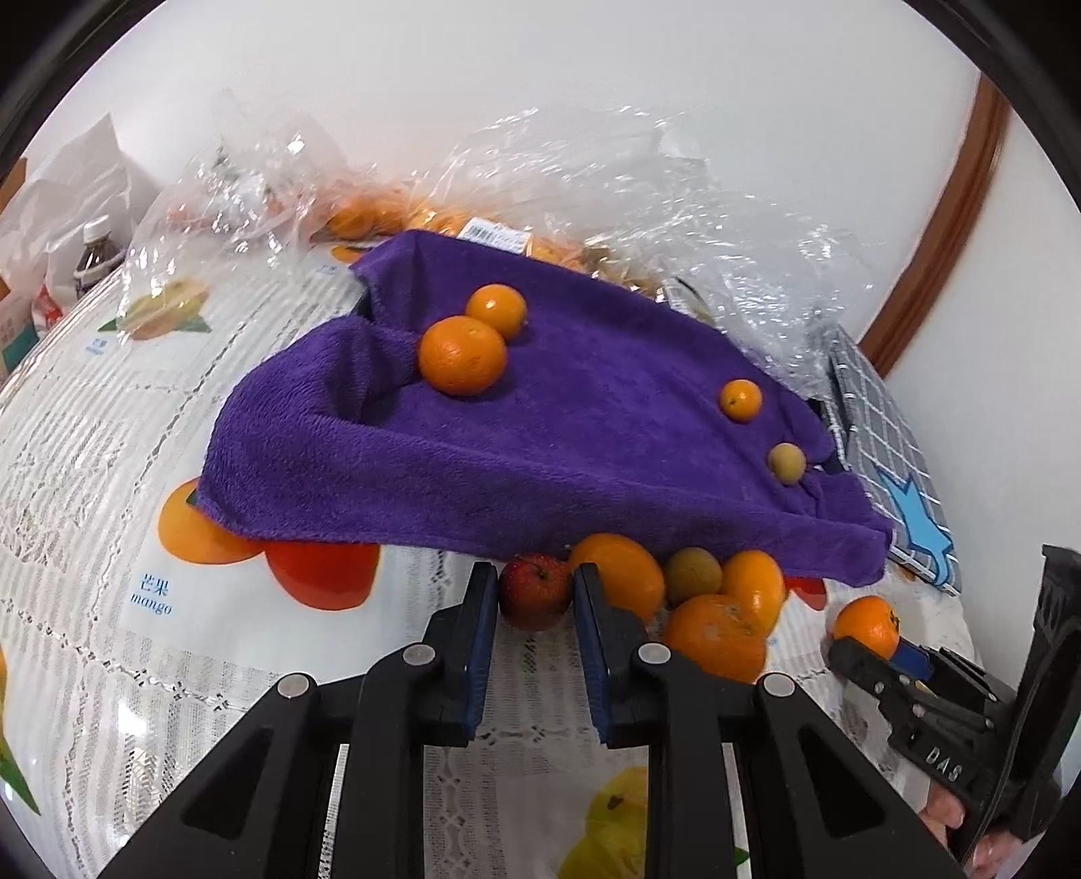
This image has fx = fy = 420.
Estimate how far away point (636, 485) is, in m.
0.143
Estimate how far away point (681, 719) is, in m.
0.060
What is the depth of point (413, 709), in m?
0.066
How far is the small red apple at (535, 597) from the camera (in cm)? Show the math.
True size ≈ 2.2 cm
Edges: (535, 554), (535, 630)
Size in the image = 630 − 554 = 76 px
Distance from the camera = focal length × true size / size in the image = 420 × 2.2 / 76 = 12.2 cm
